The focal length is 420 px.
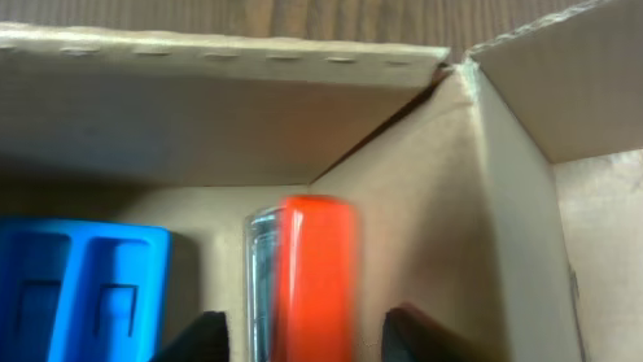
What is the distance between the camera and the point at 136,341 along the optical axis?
0.123m

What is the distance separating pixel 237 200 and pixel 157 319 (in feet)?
0.172

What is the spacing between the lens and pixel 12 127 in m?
0.083

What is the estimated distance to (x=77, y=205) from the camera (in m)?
0.144

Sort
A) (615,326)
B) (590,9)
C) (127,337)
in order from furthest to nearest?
1. (615,326)
2. (127,337)
3. (590,9)

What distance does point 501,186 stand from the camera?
0.264 feet

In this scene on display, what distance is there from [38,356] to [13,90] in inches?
3.35

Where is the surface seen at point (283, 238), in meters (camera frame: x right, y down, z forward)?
(-0.012, 0.017, 0.125)

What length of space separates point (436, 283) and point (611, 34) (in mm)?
58

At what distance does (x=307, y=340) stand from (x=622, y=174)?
0.146 meters

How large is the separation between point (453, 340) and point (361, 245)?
0.043 metres

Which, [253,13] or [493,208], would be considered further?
[253,13]

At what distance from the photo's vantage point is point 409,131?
0.311 ft

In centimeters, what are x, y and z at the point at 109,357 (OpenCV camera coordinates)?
(-6.3, 5.2, 12.0)

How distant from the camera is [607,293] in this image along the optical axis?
0.570 ft

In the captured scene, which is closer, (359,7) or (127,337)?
(127,337)

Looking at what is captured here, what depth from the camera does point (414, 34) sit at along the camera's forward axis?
7.82 inches

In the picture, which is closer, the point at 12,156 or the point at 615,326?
the point at 12,156

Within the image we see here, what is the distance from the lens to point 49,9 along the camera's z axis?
0.511 feet

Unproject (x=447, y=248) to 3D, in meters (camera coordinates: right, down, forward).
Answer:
(0.025, 0.013, 0.085)

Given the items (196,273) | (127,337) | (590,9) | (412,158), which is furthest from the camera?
(196,273)

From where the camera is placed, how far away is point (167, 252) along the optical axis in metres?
0.133

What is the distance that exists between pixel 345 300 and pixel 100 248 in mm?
78
